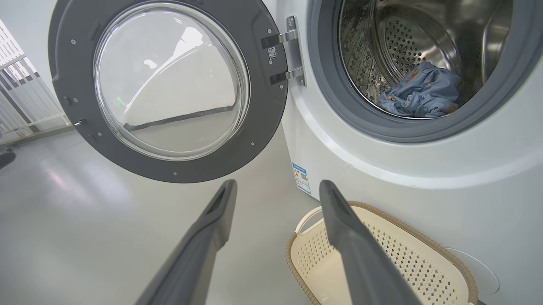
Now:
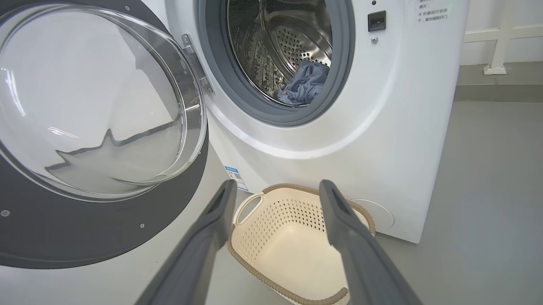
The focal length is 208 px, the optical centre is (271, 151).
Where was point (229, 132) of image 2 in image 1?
[308, 130]
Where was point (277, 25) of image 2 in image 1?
[389, 15]
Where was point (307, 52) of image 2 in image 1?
[419, 51]
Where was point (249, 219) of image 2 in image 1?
[312, 231]
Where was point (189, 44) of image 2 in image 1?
[293, 28]
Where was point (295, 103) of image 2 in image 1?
[400, 113]
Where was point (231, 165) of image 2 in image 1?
[299, 163]
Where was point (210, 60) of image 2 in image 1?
[310, 48]
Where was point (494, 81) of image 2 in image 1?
out of view
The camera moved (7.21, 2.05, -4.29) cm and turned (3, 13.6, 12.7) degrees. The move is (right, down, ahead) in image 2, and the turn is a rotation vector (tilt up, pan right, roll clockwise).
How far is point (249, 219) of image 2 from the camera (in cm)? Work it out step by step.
Match in image 1: (312, 231)
Lens distortion: small
With the camera's turn undone = (312, 231) rotated by (-3, -13.6, -12.7) degrees = (280, 236)
Disparity in x = 280 - 249 = 31 px
Pixels from centre = 280 - 271 = 9 px
Depth = (focal length × move right - pixels from centre × move ahead) / disparity = (208 × 7.21 - 9 × (-4.29)) / 31 = (1499.68 - (-38.61)) / 31 = 1538.29 / 31 = 49.6 cm
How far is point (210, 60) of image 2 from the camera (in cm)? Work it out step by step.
Match in image 1: (310, 48)
Lens distortion: small
With the camera's turn undone = (310, 48) rotated by (-3, -13.6, -12.7) degrees = (239, 61)
Disparity in x = 239 - 210 = 29 px
Pixels from centre = 239 - 271 = -32 px
Depth = (focal length × move right - pixels from centre × move ahead) / disparity = (208 × 7.21 - (-32) × (-4.29)) / 29 = (1499.68 - 137.28) / 29 = 1362.4 / 29 = 47.0 cm
